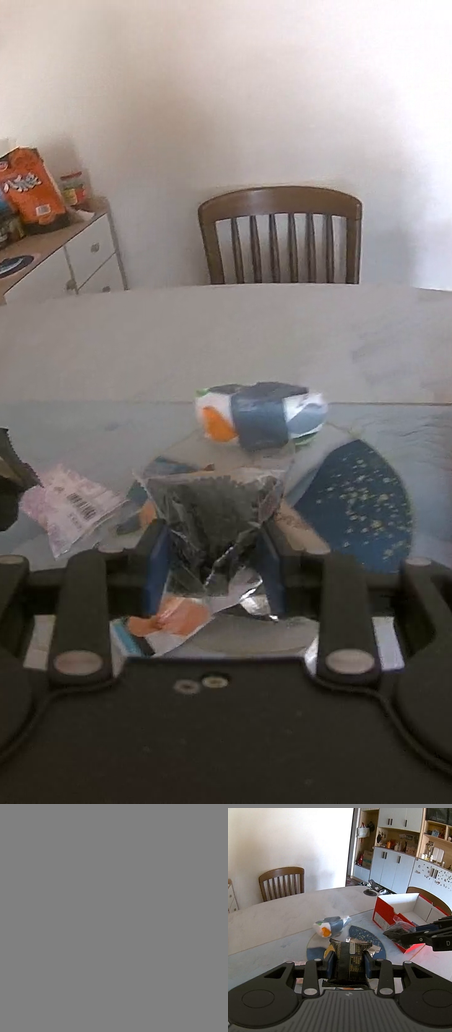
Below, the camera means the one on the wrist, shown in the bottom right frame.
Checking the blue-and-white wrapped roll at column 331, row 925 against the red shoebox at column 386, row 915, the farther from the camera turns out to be the red shoebox.
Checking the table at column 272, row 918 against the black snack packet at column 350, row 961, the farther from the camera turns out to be the table.
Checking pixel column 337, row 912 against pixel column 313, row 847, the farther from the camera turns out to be pixel column 313, row 847.
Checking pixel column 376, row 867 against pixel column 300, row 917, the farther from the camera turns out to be pixel column 376, row 867.
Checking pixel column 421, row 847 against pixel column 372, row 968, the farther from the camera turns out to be pixel column 421, row 847.
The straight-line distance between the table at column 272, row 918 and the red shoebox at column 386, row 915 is 43.8 cm.
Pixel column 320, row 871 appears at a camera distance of 131.8 cm.
